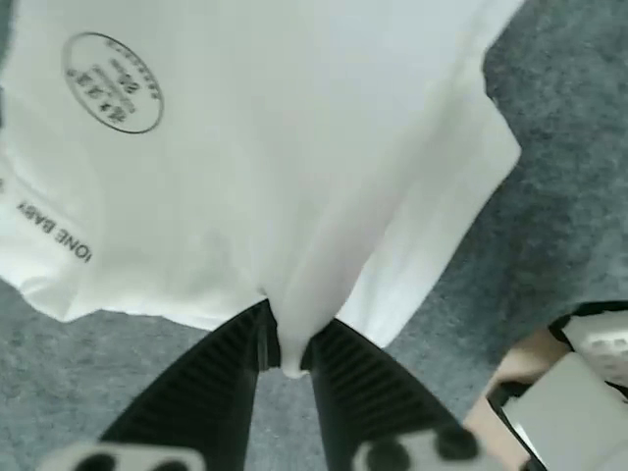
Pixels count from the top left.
Question: Depth check: which is nearer the camera, the surface at (297, 333) or the surface at (125, 354)? Tell me briefly.
Answer: It's the surface at (297, 333).

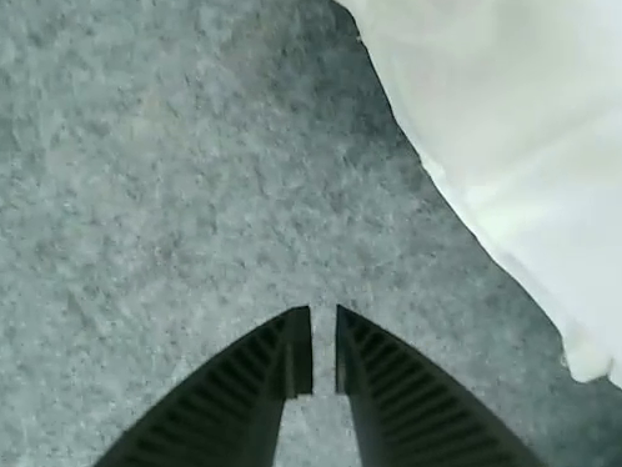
Question: Depth check: which is nearer the camera, the surface at (380, 420) or the shirt at (596, 114)? Tell me briefly.
Answer: It's the surface at (380, 420).

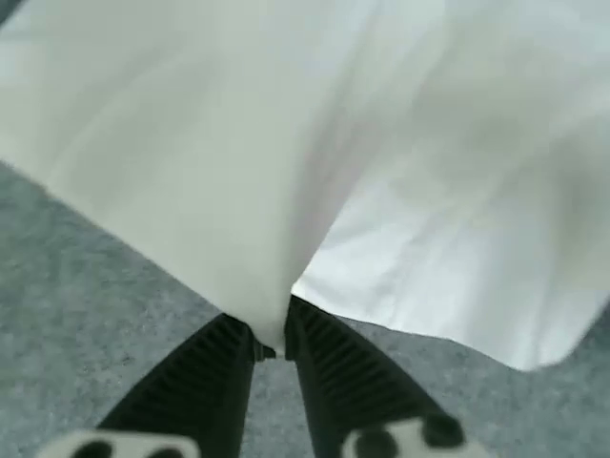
Question: Depth check: which is nearer the camera, the surface at (213, 400) or the surface at (63, 284)? Tell me briefly.
Answer: It's the surface at (213, 400).

